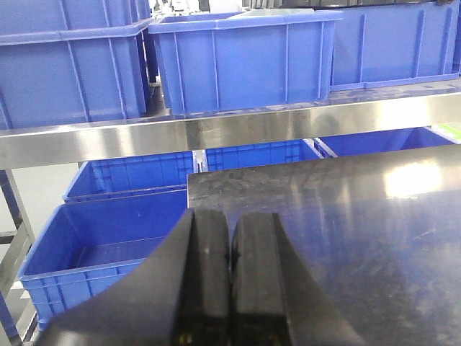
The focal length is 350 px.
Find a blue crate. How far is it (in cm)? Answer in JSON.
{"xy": [94, 241], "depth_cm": 122.5}
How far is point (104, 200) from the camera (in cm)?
117.7
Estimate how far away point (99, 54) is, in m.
0.612
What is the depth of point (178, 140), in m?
0.637
